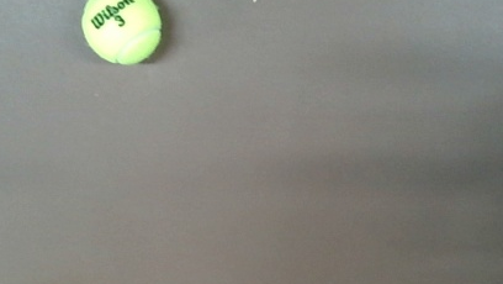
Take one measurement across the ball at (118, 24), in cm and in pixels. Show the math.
True size: about 6.7 cm
Opposite edges: (81, 24), (160, 24)
Apparent size = 160 - 81 = 79 px
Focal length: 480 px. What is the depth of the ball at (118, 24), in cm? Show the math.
Distance from the camera = focal length * true size / apparent size = 480 * 6.7 / 79 = 40.7 cm
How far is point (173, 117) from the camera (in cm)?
48.9
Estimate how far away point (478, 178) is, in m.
0.508
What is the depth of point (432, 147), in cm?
49.6
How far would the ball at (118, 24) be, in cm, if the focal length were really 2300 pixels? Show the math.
Distance from the camera = focal length * true size / apparent size = 2300 * 6.7 / 79 = 195.1 cm
